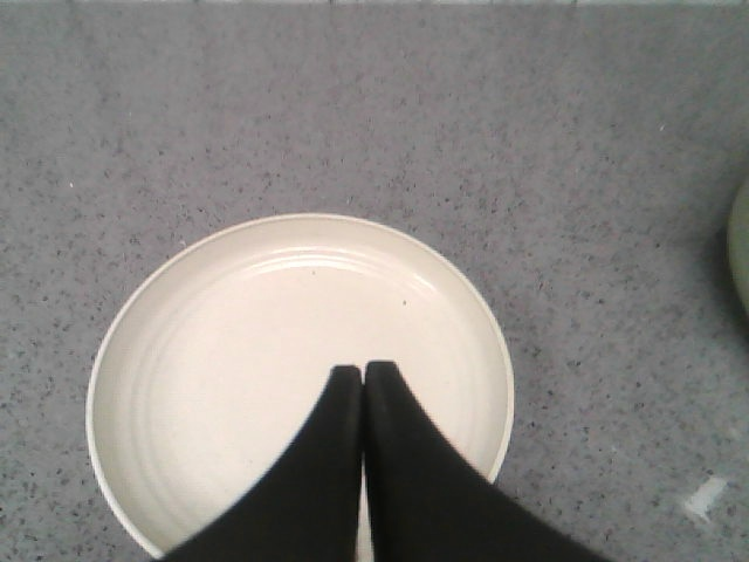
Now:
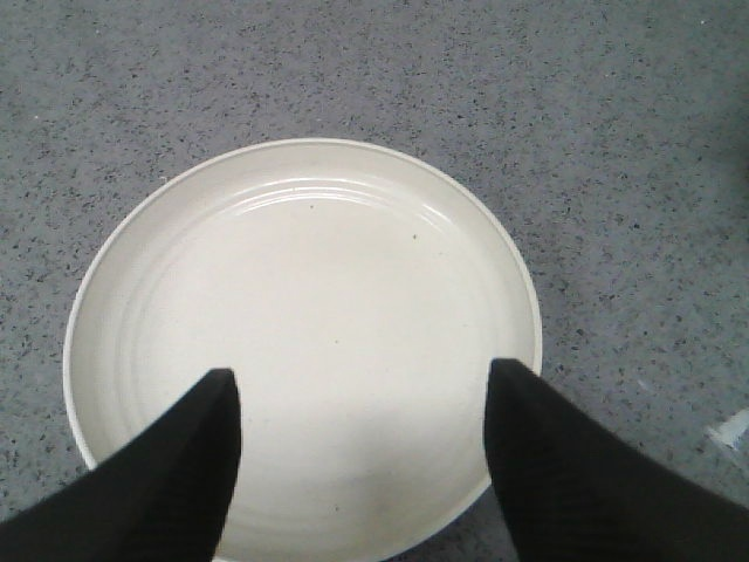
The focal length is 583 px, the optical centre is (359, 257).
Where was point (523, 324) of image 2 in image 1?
[498, 382]
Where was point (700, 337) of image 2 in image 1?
[657, 402]
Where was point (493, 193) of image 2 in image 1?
[475, 268]
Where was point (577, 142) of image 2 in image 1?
[550, 226]
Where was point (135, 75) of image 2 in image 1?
[161, 152]
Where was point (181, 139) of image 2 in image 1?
[201, 210]
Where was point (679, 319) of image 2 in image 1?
[638, 384]
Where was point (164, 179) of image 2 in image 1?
[183, 244]
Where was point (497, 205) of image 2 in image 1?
[479, 278]
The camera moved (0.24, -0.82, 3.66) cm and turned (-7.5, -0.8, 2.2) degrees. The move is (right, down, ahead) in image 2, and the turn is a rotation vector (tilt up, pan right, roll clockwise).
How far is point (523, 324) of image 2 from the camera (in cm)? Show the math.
Same point in image 1: (498, 382)
Lens distortion: small
Corrected for the turn = (498, 382) rotated by (7.5, 0.8, -2.2) degrees = (507, 299)
Parallax in y = 299 − 324 = -25 px
Pixels from centre = 299 − 257 = 42 px
Depth = (focal length × move down − pixels from centre × move ahead) / parallax = (583 × (-0.82) − 42 × 3.66) / (-25) = (-478.06 − 153.72) / (-25) = -631.78 / (-25) = 25.3 cm
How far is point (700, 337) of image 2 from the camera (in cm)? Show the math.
Same point in image 1: (657, 402)
Lens distortion: small
Corrected for the turn = (657, 402) rotated by (7.5, 0.8, -2.2) degrees = (664, 312)
Parallax in x = 664 − 700 = -36 px
Pixels from centre = 664 − 359 = 305 px
Depth = (focal length × move right − pixels from centre × move ahead) / parallax = (583 × 0.24 − 305 × 3.66) / (-36) = (139.92 − 1116.3) / (-36) = -976.38 / (-36) = 27.1 cm
